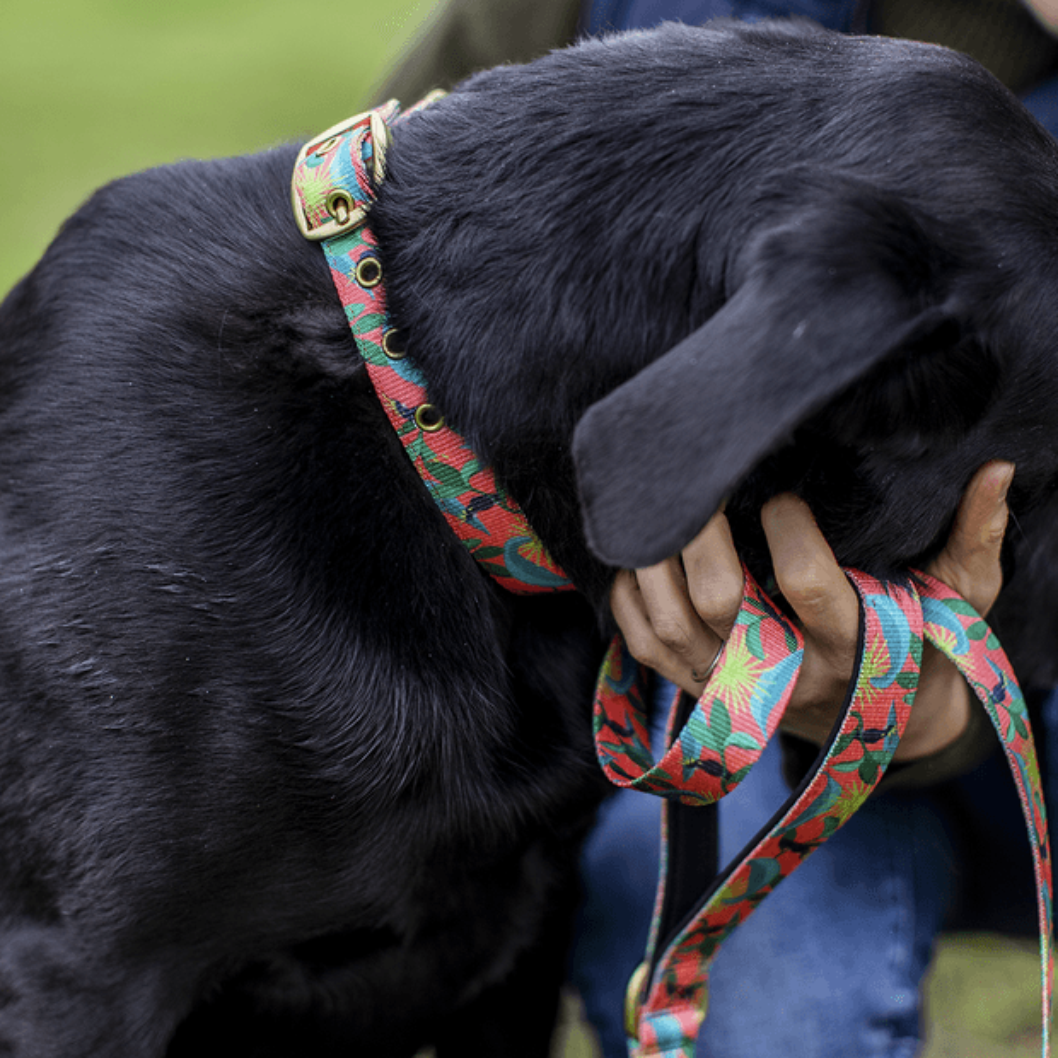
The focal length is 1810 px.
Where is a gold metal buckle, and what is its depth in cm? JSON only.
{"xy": [340, 198], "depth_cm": 58.4}
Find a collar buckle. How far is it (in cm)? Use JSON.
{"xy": [340, 174], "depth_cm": 58.4}
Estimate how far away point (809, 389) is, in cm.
47.8
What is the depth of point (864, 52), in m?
0.579
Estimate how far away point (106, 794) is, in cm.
56.1
